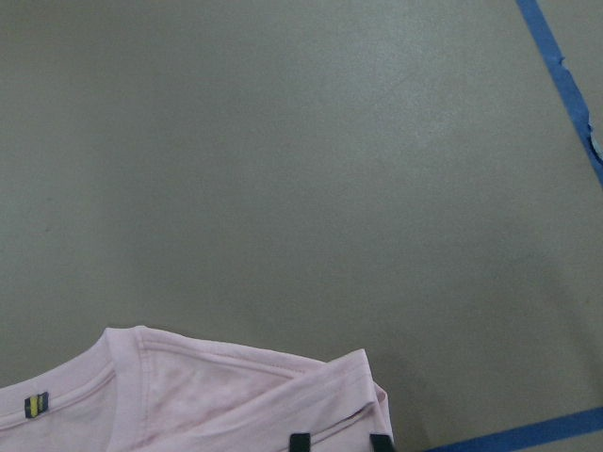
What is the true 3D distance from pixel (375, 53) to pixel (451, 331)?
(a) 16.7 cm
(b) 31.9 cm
a
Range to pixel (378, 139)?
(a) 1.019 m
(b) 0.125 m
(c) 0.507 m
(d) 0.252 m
d
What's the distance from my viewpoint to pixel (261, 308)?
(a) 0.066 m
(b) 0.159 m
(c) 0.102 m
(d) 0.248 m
d
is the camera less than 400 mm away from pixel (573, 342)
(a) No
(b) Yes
b
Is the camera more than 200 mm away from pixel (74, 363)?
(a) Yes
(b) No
a
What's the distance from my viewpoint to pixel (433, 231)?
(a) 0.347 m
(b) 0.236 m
b
